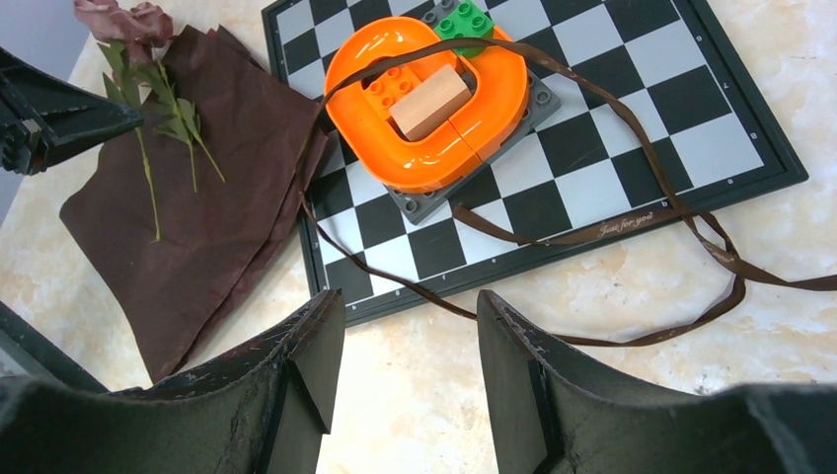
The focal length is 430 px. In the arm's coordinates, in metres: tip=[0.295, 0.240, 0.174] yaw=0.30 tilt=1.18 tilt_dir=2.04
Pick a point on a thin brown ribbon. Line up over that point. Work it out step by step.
Thin brown ribbon: pixel (620, 226)
Spot straight below the gripper: (495, 329)
Error right in the picture ≈ 0.083 m
Error up in the picture ≈ 0.055 m
Picture right, in the arm's axes = (cos(yaw), sin(yaw)) = (cos(0.30), sin(0.30)) = (0.955, 0.296)
Picture up, in the arm's axes = (-sin(yaw), cos(yaw)) = (-0.296, 0.955)
Move = error right * picture right + error up * picture up = 0.083 * (0.955, 0.296) + 0.055 * (-0.296, 0.955) = (0.063, 0.077) m
Target = tip + move = (0.295, 0.240) + (0.063, 0.077) = (0.358, 0.317) m
Length of the move = sqrt(0.063^2 + 0.077^2) = 0.099 m
Lined up before the move (within 0.02 m)? 0.099 >= 0.02, so no
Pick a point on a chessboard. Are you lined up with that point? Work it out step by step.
Chessboard: pixel (649, 46)
Spot straight below the gripper: (495, 329)
Error right in the picture ≈ 0.114 m
Error up in the picture ≈ 0.172 m
Picture right, in the arm's axes = (cos(yaw), sin(yaw)) = (cos(0.30), sin(0.30)) = (0.955, 0.296)
Picture up, in the arm's axes = (-sin(yaw), cos(yaw)) = (-0.296, 0.955)
Move = error right * picture right + error up * picture up = 0.114 * (0.955, 0.296) + 0.172 * (-0.296, 0.955) = (0.058, 0.198) m
Target = tip + move = (0.295, 0.240) + (0.058, 0.198) = (0.353, 0.438) m
Length of the move = sqrt(0.058^2 + 0.198^2) = 0.206 m
Lined up (within 0.02 m)? 0.206 >= 0.02, so no
